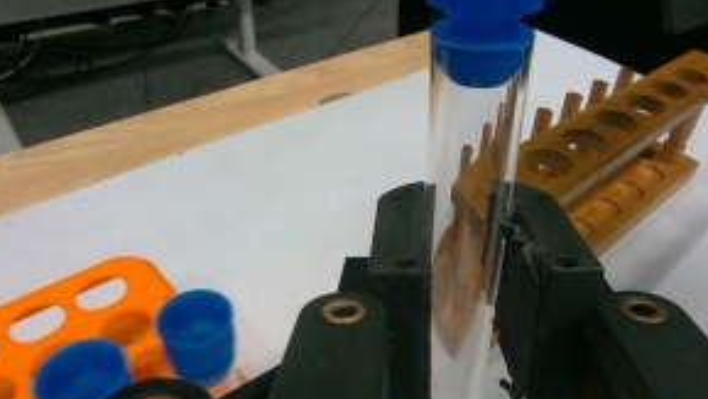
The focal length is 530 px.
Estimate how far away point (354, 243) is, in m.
0.30
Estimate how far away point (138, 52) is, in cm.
180.7
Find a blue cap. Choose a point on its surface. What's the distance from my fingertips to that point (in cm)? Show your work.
Where the fingertips would meet: at (457, 246), depth ≈ 11.4 cm
Blue cap: at (197, 329), depth ≈ 11.7 cm
Forward = object depth − fingertip depth = 11.7 − 11.4 = 0.3 cm
Right of the fingertips ≈ -5.7 cm
Down from the fingertips ≈ 1.9 cm
Distance = √(forward² + right² + down²) = √(0.3² + (-5.7)² + 1.9²) = 6.0 cm
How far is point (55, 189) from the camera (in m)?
0.35
